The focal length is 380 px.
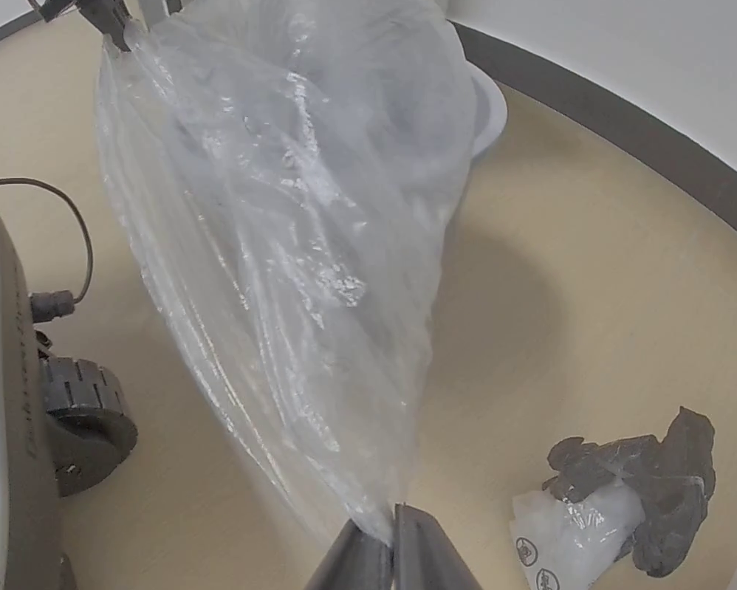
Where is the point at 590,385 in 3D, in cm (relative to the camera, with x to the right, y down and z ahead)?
(23.8, 9.5, 36.5)

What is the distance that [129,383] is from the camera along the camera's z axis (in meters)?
0.363

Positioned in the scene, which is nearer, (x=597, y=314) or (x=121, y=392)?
(x=121, y=392)

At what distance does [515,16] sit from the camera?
667 mm

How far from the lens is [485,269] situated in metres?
0.455

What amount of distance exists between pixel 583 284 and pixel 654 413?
0.180m

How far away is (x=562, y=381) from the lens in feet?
1.209

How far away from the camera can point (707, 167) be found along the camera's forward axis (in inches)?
20.58

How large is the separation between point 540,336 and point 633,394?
0.416 ft

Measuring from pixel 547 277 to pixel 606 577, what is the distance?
340 mm

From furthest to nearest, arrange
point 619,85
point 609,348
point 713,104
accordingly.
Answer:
point 619,85 > point 713,104 > point 609,348

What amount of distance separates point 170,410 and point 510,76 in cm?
89.3

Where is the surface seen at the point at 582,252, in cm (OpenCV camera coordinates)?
(29.3, -6.1, 47.9)

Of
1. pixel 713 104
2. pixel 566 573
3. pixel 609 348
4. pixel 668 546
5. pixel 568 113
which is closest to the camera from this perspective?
pixel 668 546

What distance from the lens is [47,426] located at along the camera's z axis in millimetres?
209

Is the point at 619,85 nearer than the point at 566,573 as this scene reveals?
No

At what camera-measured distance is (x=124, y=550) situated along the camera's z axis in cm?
26.6

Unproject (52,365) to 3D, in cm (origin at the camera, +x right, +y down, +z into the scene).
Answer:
(-24.9, 5.2, 24.7)

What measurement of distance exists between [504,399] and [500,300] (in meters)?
0.122

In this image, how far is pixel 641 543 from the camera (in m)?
0.161

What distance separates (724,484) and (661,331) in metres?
0.202

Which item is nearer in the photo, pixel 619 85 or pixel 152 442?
pixel 152 442

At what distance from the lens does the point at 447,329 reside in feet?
1.330
